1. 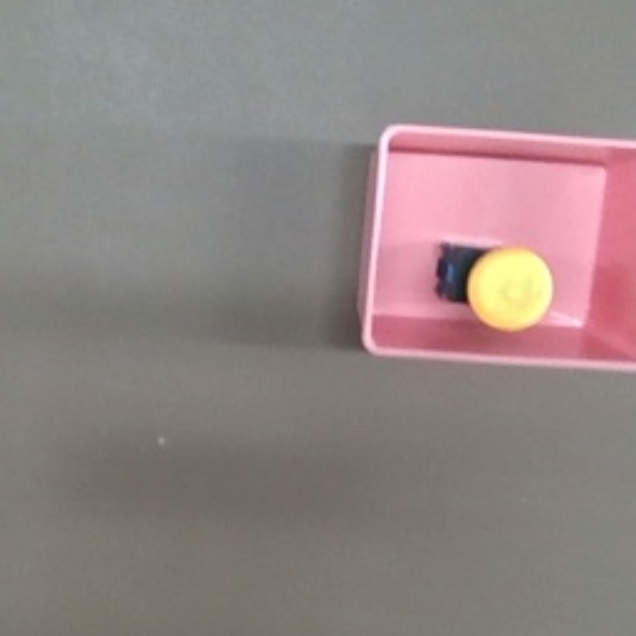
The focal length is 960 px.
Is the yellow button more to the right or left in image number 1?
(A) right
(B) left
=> (A)
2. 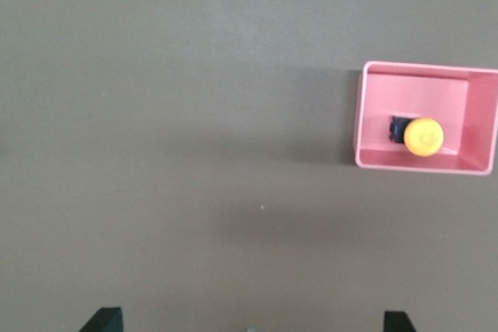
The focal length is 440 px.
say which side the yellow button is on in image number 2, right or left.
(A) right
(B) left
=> (A)
